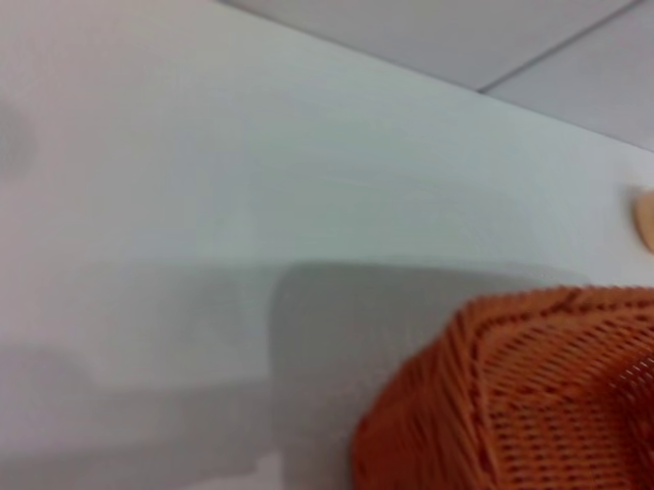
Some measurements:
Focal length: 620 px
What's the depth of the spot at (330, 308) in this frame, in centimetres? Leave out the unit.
30.5

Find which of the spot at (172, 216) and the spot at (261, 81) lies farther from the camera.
spot at (261, 81)

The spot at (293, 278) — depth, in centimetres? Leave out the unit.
29.8

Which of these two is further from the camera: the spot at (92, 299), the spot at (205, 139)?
spot at (205, 139)

